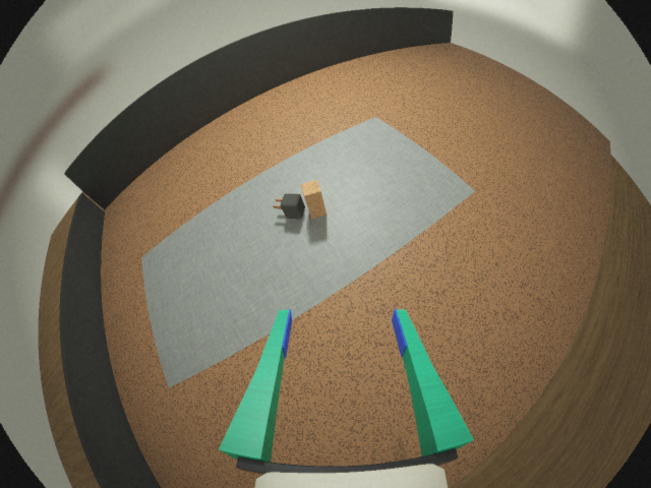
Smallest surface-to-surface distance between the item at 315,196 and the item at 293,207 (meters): 0.006
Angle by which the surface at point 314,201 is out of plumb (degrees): 0
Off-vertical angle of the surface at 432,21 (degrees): 0
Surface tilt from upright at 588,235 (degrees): 90
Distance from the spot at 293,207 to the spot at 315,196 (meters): 0.040
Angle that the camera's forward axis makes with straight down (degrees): 29
